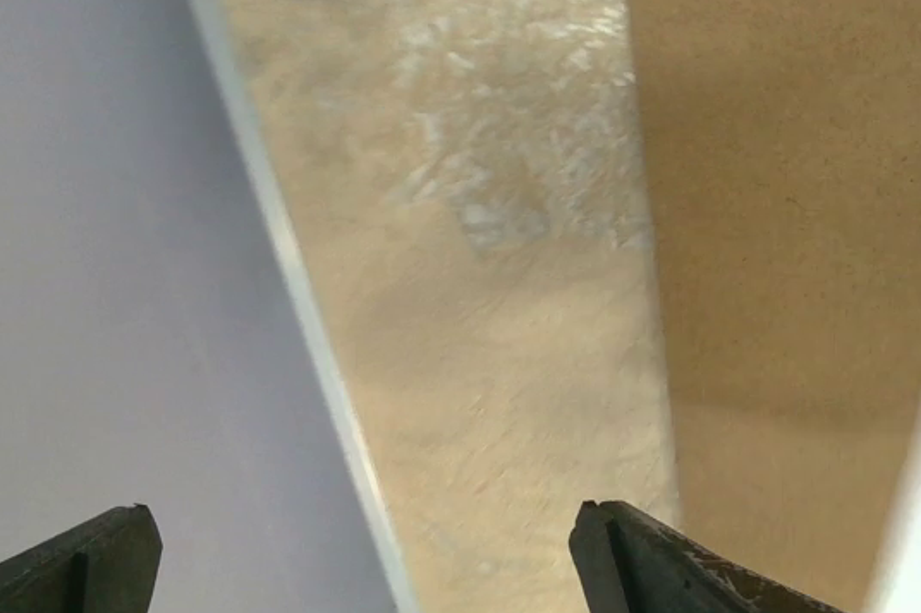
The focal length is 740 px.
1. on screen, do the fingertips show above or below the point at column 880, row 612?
above
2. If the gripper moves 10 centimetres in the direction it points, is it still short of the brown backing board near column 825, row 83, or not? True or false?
false
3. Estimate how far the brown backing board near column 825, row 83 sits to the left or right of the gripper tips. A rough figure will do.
right: 8 centimetres
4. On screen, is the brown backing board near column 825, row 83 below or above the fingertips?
above
